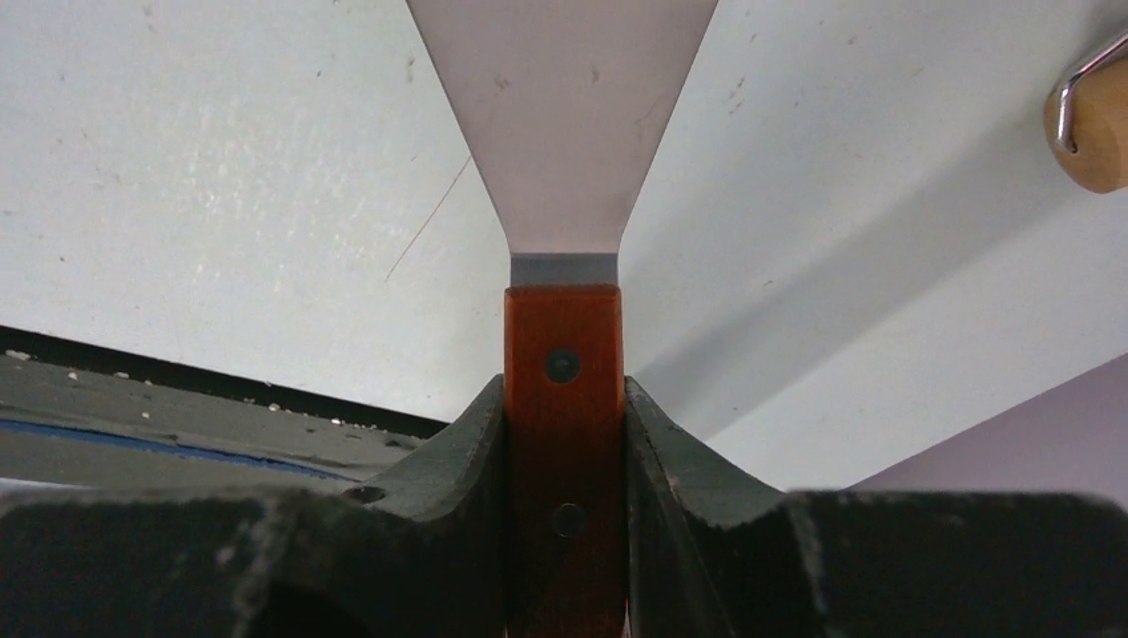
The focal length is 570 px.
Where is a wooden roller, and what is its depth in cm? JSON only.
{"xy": [1094, 165], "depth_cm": 19.5}
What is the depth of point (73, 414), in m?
0.278
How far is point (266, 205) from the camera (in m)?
0.203
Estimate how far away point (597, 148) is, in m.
0.104
